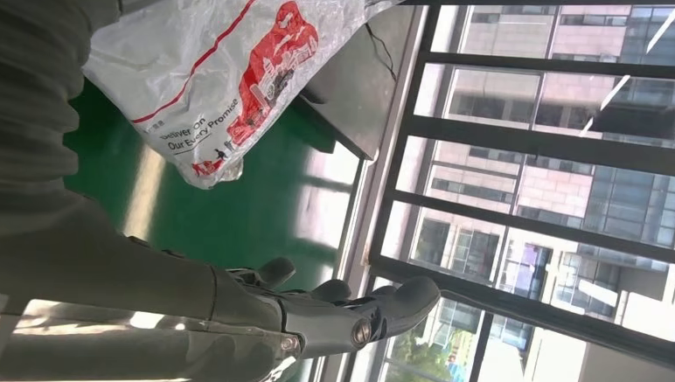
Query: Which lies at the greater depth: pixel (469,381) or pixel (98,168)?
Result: pixel (469,381)
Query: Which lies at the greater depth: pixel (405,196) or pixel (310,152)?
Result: pixel (405,196)
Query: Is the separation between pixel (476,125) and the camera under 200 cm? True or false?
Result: false
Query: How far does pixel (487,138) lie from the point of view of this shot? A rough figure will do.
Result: 324 cm
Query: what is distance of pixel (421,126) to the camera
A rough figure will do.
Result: 348 cm
